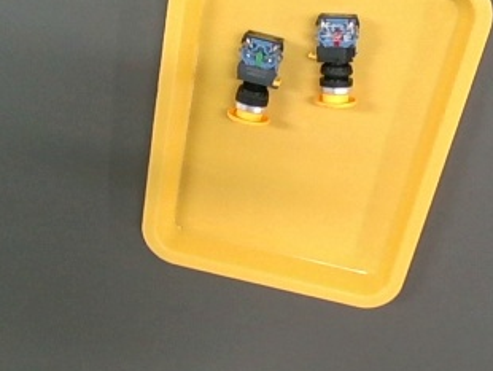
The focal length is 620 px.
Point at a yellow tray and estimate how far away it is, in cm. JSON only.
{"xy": [309, 201], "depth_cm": 61.8}
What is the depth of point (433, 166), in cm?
56.8
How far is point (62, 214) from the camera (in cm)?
64.3
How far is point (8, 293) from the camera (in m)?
0.689
